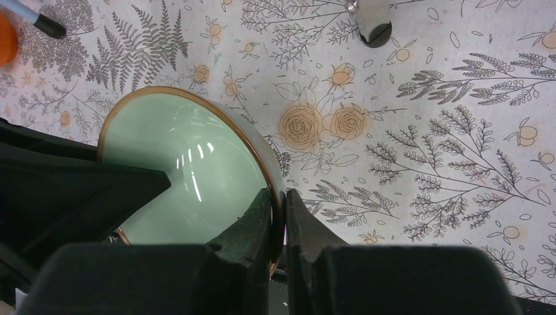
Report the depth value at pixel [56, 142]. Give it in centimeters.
around 15.3 cm
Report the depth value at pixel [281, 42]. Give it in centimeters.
around 24.9 cm
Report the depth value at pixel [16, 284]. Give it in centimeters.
around 13.1 cm
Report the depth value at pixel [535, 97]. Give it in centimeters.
around 18.6 cm
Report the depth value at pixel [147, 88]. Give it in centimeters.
around 13.5 cm
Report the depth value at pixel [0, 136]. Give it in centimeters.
around 13.5 cm
